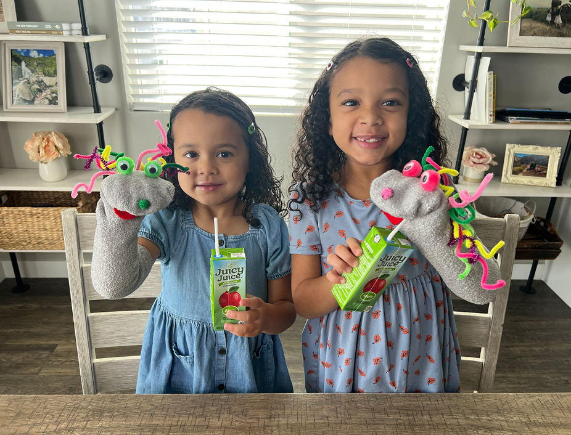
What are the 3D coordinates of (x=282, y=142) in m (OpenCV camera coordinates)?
(-0.02, -0.42, 2.31)

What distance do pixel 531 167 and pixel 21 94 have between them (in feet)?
8.86

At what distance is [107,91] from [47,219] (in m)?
0.73

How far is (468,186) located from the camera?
2203 mm

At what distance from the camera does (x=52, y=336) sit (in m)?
2.04

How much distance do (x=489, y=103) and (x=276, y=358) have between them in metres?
1.81

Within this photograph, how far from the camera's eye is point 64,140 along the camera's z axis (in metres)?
2.09

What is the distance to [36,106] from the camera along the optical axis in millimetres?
2049

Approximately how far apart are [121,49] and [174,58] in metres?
0.26

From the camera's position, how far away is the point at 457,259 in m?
0.65

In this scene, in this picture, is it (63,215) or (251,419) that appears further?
(63,215)

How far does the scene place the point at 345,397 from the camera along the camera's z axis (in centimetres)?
71

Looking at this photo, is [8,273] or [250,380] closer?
[250,380]

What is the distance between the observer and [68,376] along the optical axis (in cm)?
180

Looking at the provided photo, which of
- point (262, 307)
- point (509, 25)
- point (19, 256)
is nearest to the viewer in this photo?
point (262, 307)

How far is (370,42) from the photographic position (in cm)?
80

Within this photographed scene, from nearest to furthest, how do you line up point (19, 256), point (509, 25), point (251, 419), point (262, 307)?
1. point (251, 419)
2. point (262, 307)
3. point (509, 25)
4. point (19, 256)

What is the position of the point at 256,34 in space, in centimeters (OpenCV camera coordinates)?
(-15, -95, 214)

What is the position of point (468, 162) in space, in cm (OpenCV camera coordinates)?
(99, -30, 224)

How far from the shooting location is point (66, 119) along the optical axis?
6.43 ft

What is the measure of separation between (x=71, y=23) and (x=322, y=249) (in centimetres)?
182

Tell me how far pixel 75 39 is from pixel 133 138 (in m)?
0.57
